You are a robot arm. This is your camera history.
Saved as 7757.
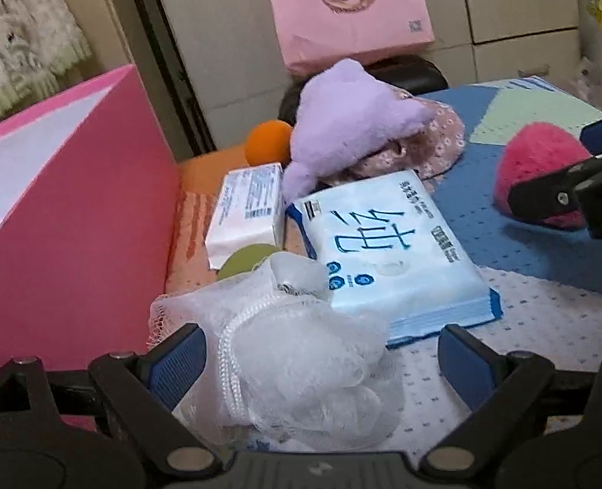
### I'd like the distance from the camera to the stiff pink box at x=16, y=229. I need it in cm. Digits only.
12.3

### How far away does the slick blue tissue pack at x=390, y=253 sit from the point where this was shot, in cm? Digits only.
19.8

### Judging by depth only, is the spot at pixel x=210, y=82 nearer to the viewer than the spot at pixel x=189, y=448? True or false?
false

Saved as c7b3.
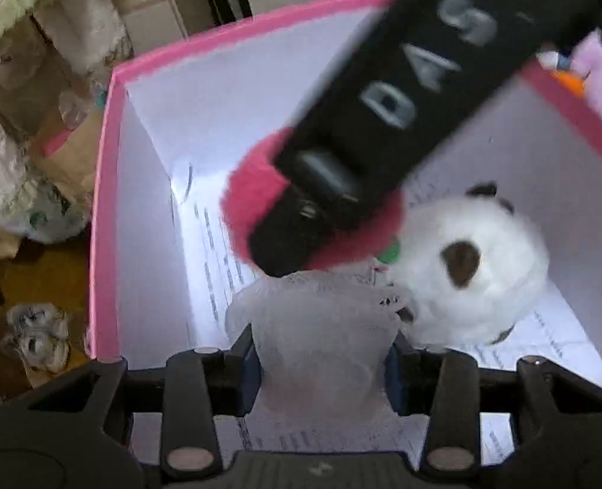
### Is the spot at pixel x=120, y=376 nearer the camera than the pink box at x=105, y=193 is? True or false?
true

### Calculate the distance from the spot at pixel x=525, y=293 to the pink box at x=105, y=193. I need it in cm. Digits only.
18.2

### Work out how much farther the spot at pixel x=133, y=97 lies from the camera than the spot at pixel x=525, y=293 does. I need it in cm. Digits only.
7.7

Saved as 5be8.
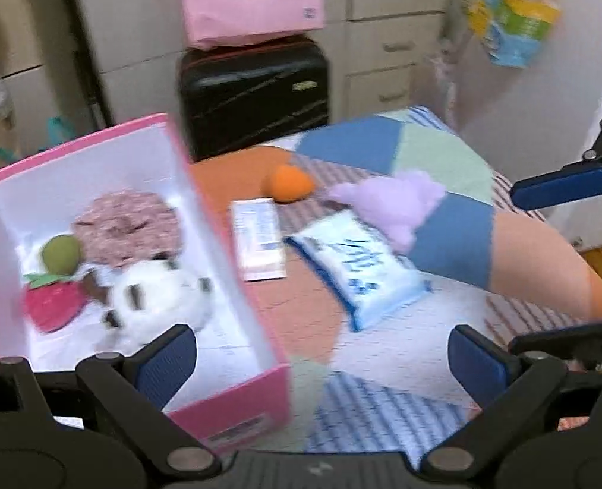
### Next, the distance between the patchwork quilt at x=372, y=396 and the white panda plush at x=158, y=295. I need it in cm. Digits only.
18.0

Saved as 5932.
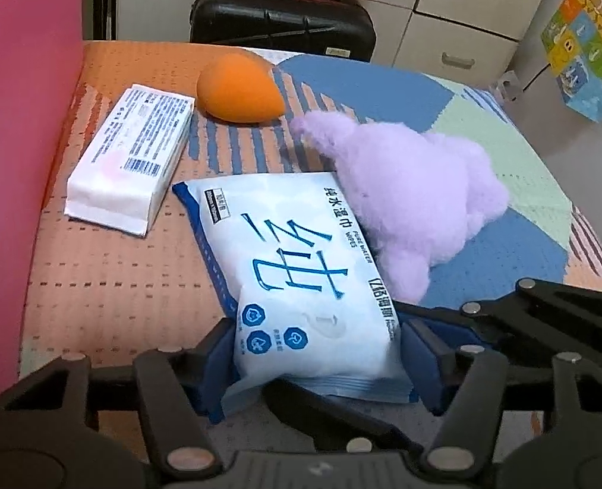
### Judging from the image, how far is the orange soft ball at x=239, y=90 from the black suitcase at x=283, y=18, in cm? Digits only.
57.9

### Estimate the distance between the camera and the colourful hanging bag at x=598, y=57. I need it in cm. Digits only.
62.9

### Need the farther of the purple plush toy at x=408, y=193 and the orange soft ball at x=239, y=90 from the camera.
orange soft ball

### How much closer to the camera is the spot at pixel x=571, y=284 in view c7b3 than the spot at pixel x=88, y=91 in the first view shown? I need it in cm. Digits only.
11.1

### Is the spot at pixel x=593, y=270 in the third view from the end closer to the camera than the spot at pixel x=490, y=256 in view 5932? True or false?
true

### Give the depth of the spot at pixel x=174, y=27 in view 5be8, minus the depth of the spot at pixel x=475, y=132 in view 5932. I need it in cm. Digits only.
65.3

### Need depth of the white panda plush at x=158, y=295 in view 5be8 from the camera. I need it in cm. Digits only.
31.4

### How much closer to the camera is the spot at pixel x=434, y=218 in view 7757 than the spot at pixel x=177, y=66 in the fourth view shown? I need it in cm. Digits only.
7.4

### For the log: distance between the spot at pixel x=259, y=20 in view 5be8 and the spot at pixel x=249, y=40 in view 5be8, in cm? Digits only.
5.7

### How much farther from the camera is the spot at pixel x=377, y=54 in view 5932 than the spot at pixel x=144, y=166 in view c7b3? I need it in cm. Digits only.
78.7

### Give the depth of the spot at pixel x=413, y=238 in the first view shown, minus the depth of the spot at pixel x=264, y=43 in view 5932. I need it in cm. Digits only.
-54.1

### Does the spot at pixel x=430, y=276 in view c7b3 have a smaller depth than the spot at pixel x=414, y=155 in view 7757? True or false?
true

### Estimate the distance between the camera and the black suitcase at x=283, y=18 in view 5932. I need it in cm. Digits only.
71.9

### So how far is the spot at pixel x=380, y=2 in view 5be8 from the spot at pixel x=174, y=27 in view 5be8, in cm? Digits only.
57.8

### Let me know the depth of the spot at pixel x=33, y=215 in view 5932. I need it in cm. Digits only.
16.8

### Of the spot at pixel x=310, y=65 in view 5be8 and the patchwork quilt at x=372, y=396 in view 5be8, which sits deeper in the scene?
spot at pixel x=310, y=65 in view 5be8

